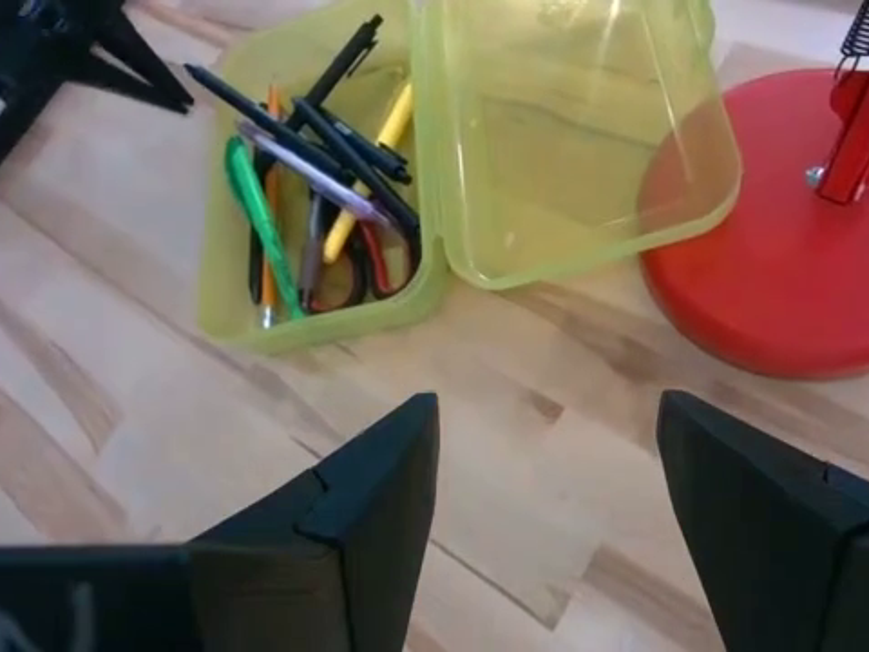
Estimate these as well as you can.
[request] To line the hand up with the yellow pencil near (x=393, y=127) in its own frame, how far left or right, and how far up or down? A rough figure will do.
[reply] Aligning the claw with the yellow pencil near (x=393, y=127) in the gripper's frame takes 8 cm left and 4 cm up.
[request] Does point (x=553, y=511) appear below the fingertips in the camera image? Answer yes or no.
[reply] Yes.
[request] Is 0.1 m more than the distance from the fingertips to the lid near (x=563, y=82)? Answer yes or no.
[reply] No
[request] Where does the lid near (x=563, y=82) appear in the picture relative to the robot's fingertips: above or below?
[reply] In the picture, the lid near (x=563, y=82) is above the robot's fingertips.
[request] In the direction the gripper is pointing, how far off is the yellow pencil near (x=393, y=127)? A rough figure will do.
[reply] About 28 cm.
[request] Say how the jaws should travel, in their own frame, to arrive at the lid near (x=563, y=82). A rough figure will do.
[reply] The fingertips will meet the lid near (x=563, y=82) after a gripper-frame move of 2 cm right, 7 cm up and 28 cm forward.
